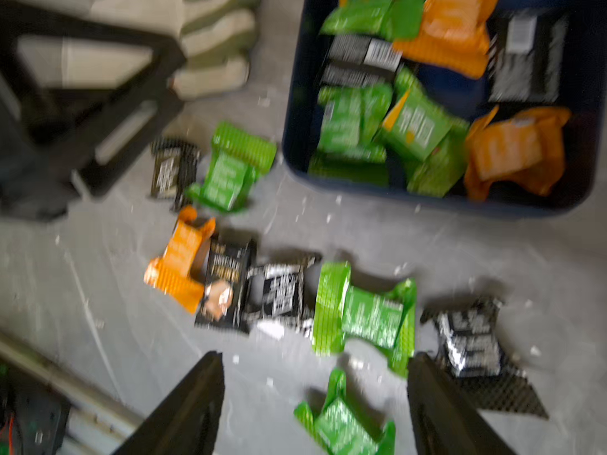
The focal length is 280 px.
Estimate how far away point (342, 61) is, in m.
0.234
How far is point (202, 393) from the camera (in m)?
0.077
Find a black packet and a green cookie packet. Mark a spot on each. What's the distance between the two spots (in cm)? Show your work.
Black packet: at (178, 155), depth ≈ 27.5 cm
Green cookie packet: at (242, 160), depth ≈ 26.2 cm
Offset in the image plane ≈ 6.6 cm
Depth offset = 27.5 − 26.2 = 1.3 cm
Distance = √(offset in the image plane² + depth offset²) = √(6.6² + 1.3²) = 6.7 cm
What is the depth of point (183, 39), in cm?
29.3
